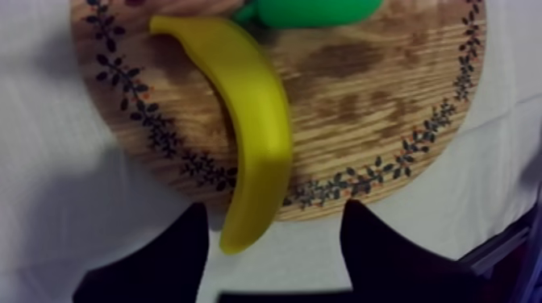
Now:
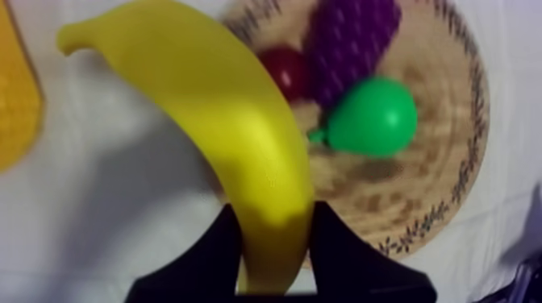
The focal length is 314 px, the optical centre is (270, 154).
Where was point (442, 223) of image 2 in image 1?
[450, 130]
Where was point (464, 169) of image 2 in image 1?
[465, 54]
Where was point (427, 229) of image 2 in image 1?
[430, 139]
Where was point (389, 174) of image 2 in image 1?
[362, 63]
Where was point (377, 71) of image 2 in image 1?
out of view
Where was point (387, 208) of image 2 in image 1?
[369, 113]
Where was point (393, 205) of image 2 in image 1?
[377, 109]
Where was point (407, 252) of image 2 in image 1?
[409, 176]
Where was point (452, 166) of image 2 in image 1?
[449, 49]
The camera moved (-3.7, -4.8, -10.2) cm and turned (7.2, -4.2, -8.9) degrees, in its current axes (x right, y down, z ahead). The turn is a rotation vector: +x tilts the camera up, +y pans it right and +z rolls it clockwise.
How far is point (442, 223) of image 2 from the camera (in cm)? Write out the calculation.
Match in image 1: (450, 130)
Lens distortion: too large to triangulate
Estimated depth ~ 32.2 cm
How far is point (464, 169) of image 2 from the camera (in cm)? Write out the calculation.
Match in image 1: (465, 54)
Lens distortion: too large to triangulate
Estimated depth ~ 31.4 cm
